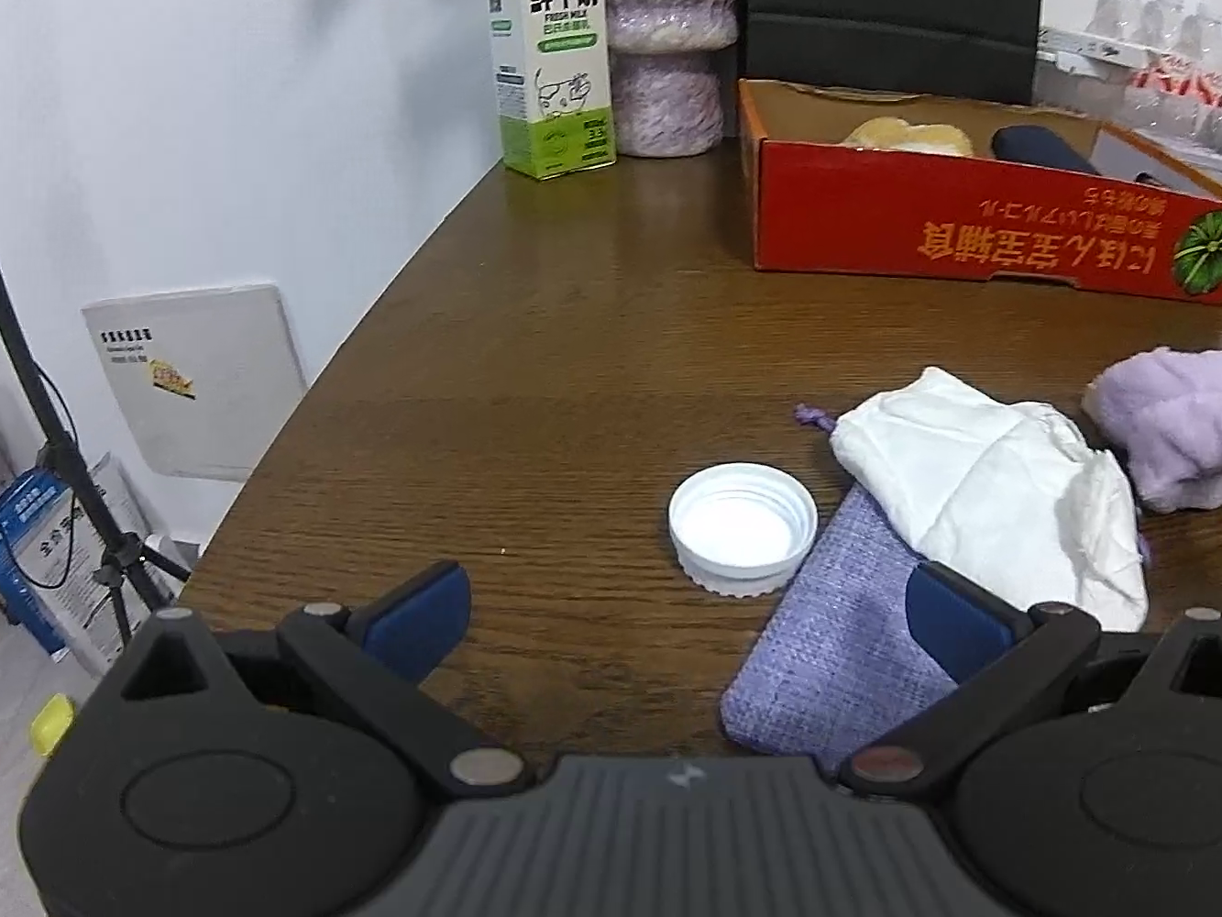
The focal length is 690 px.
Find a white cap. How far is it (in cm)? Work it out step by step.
Pixel: (743, 528)
Edges: (668, 530), (818, 530)
Apparent size = 818 − 668 = 150 px
Real size ≈ 4.1 cm
Depth = focal length × real size / apparent size = 690 × 4.1 / 150 = 18.9 cm
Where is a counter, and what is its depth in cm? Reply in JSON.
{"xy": [554, 337], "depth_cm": 30.6}
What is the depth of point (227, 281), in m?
0.745
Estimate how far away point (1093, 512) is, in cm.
17.8
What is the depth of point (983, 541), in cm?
18.0
